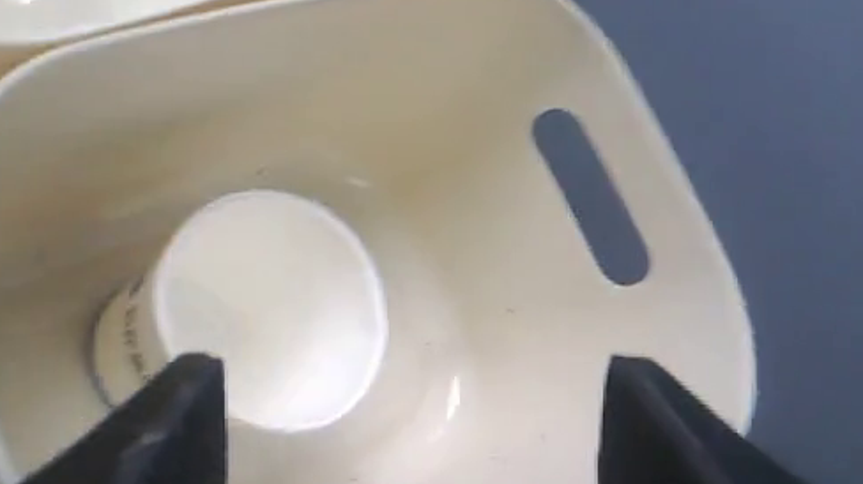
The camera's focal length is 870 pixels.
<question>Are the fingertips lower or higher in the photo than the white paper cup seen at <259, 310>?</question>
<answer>lower</answer>
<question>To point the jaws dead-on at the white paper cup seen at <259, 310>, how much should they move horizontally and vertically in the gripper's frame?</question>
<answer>4.5 cm left, 4.8 cm down</answer>
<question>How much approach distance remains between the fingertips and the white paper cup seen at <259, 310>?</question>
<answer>12.0 cm</answer>
